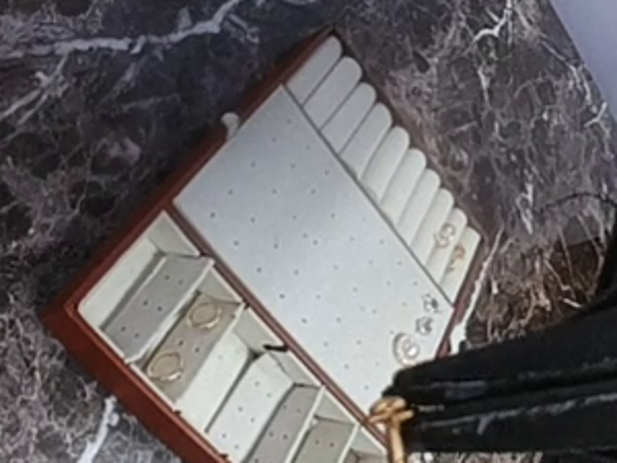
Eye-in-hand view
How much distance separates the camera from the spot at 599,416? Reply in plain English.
It's about 9.0 cm away.

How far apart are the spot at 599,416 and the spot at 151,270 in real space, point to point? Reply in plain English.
Roughly 19.3 cm in a straight line.

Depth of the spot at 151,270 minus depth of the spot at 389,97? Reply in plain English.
Estimated -15.6 cm.

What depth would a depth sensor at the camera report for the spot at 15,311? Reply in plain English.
Close to 22.9 cm.

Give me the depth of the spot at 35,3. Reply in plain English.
About 26.0 cm.

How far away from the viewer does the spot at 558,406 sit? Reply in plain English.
It's about 9.1 cm away.

